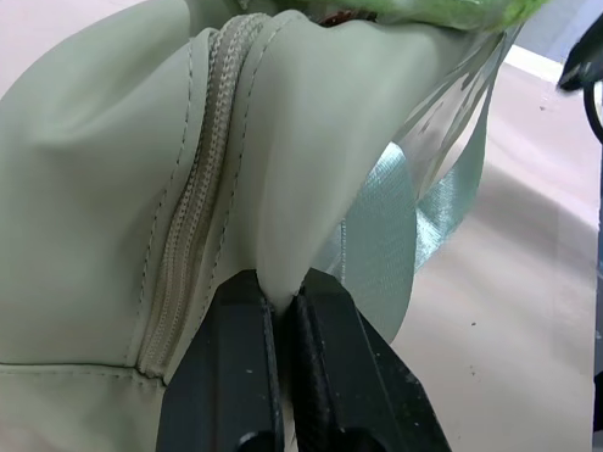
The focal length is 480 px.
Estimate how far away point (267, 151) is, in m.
0.09
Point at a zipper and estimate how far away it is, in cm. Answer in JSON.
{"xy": [230, 43], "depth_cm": 8.9}
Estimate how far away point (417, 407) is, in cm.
6.3
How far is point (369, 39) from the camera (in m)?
0.09
